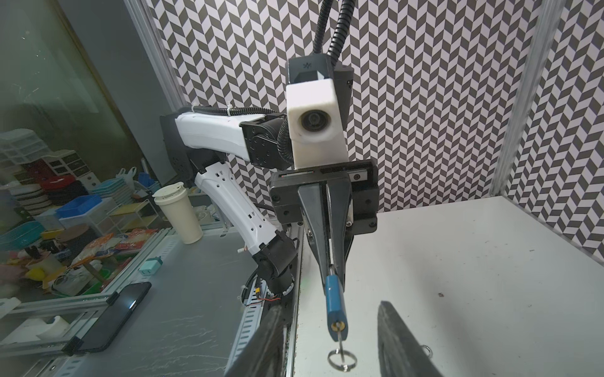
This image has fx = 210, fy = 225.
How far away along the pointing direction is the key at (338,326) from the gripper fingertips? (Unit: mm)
11mm
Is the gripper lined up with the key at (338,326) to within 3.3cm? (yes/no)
yes
